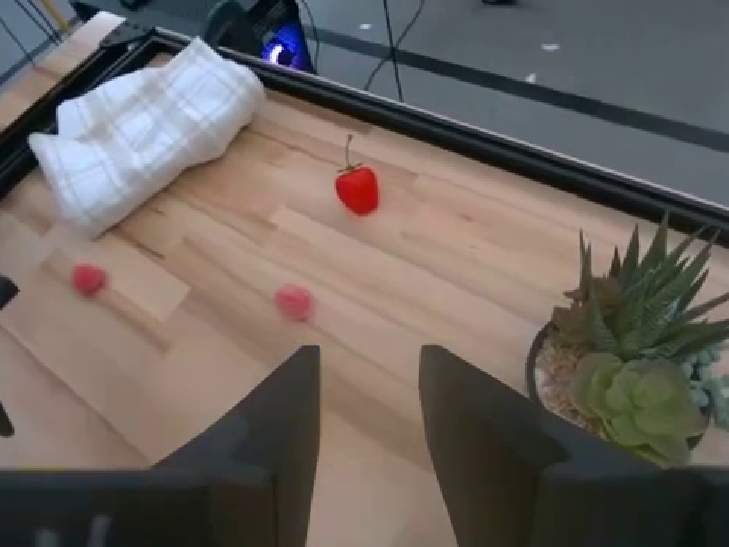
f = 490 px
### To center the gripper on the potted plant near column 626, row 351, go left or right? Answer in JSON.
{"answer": "right"}

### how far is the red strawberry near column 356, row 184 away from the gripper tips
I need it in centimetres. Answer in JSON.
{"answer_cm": 35.6}

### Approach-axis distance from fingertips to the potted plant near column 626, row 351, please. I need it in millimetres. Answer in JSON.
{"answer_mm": 156}

